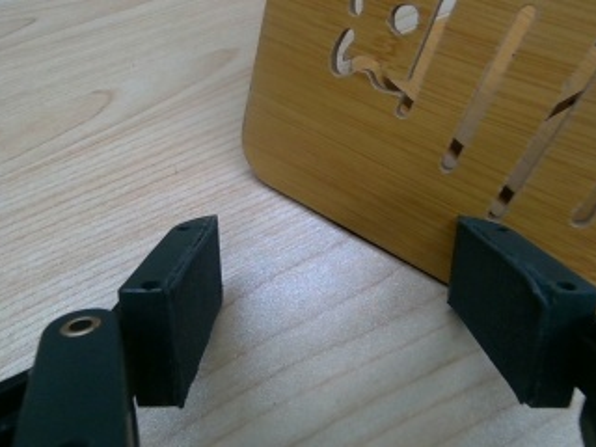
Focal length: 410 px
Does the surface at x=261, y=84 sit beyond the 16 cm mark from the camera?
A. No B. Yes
A

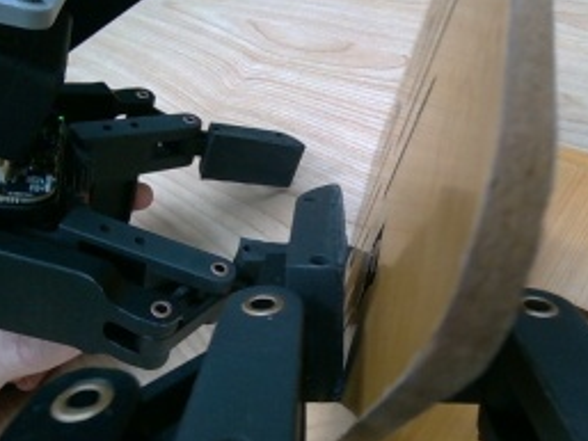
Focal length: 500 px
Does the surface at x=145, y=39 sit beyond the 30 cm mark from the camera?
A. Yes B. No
A

